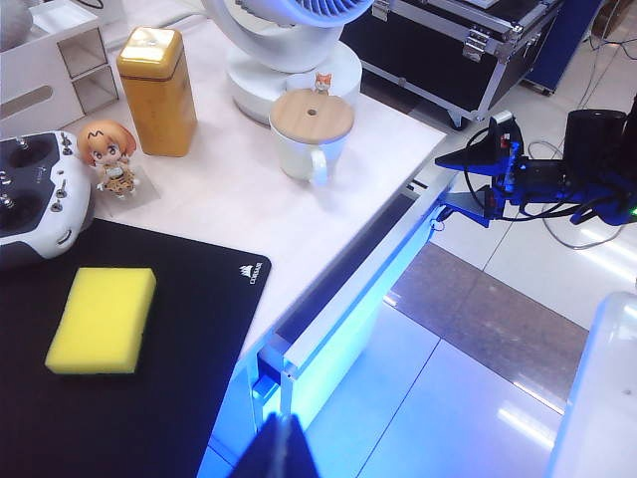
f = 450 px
Query: The sponge: how long? Report lengths in metres.
Result: approximately 0.101 m
Query: Which is farther away in this picture, the drawer or the mat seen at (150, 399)?
Result: the drawer
Query: Looking at the picture, what's the actual width of the sponge? Report lengths in metres.
Result: approximately 0.072 m
Query: At what distance from the camera does the sponge appear? Report lengths in metres.
Result: approximately 0.411 m
